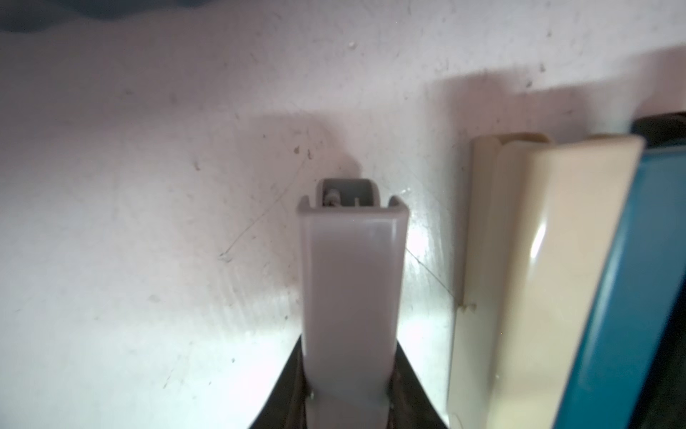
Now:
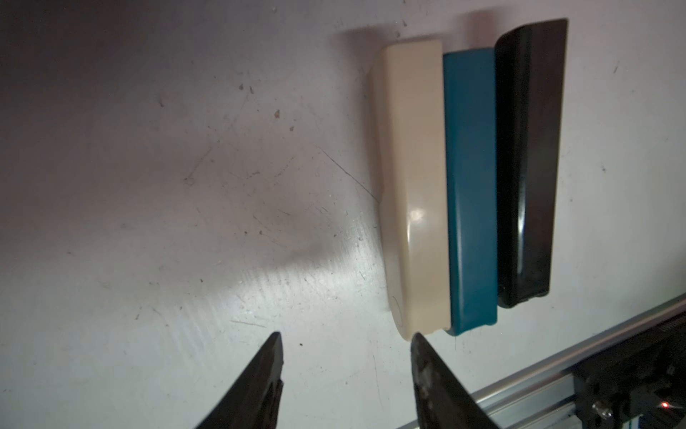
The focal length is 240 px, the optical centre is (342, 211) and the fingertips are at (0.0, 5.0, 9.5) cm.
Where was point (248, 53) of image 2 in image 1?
[310, 106]
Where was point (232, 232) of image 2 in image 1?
[270, 315]
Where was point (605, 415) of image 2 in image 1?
out of view
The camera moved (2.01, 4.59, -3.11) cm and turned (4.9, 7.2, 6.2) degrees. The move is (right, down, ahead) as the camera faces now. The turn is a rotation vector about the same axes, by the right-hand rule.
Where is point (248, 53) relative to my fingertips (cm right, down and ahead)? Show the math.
Same point in image 1: (310, 106)
Lens distortion: small
With the camera's turn undone = (310, 106) rotated by (-4.9, -7.2, -6.2) degrees = (270, 133)
Disparity in y = 133 - 53 = 80 px
Pixels from centre = 133 - 211 = -78 px
Depth = (focal length * move down - pixels from centre * move ahead) / disparity = (240 * 4.59 - (-78) * (-3.11)) / 80 = (1101.6 - 242.58) / 80 = 859.02 / 80 = 10.7 cm
Right of the camera ≈ -4.2 cm
Down from the camera ≈ -6.6 cm
Offset = (right, down, depth) - fingertips = (-4.2, -6.6, 10.7) - (0.0, 5.0, 9.5) = (-4.2, -11.6, 1.2) cm
Between the fingers? no
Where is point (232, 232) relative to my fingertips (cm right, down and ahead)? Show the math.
Same point in image 1: (270, 315)
Lens distortion: small
With the camera's turn undone = (270, 315) rotated by (-4.9, -7.2, -6.2) degrees = (246, 356)
Disparity in y = 356 - 232 = 124 px
Pixels from centre = 356 - 211 = 145 px
Depth = (focal length * move down - pixels from centre * move ahead) / disparity = (240 * 4.59 - 145 * (-3.11)) / 124 = (1101.6 - (-450.95)) / 124 = 1552.55 / 124 = 12.5 cm
Right of the camera = (x - centre x) * depth / focal length = (232 - 342) * 12.5 / 240 = -5.7 cm
Down from the camera = (y - centre y) * depth / focal length = (232 - 211) * 12.5 / 240 = 1.1 cm
Offset = (right, down, depth) - fingertips = (-5.7, 1.1, 12.5) - (0.0, 5.0, 9.5) = (-5.7, -3.9, 3.0) cm
Between the fingers? no
